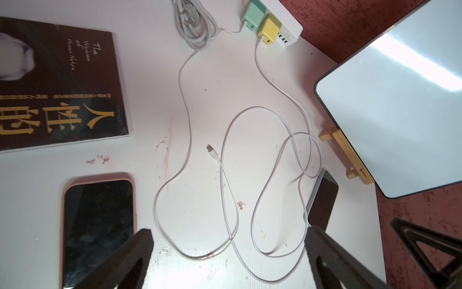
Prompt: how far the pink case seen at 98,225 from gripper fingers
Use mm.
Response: 204 mm

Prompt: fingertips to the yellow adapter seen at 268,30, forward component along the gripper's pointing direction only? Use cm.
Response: 39.5 cm

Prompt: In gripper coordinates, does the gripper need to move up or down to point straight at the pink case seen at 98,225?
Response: down

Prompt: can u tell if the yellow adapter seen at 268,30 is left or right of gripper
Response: right

